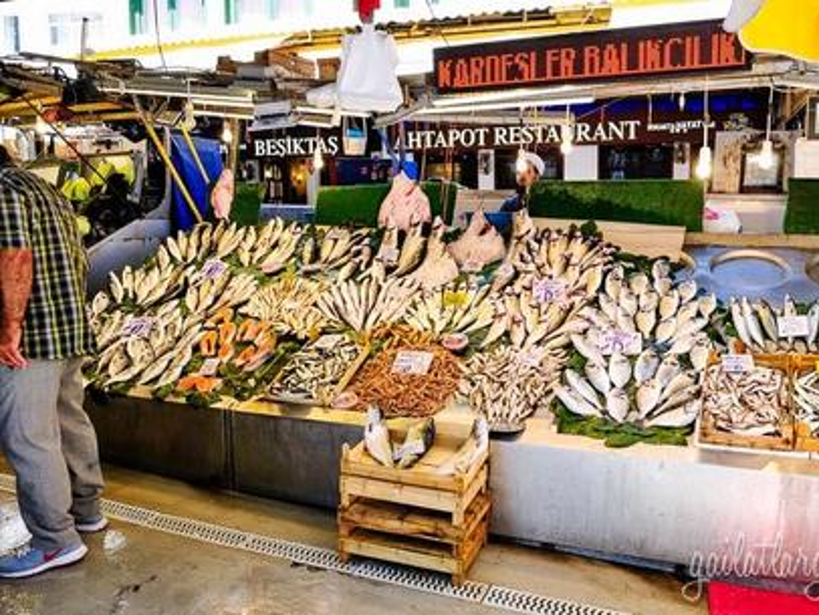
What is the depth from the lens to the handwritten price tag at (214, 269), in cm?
651.2
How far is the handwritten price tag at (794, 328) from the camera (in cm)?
464.1
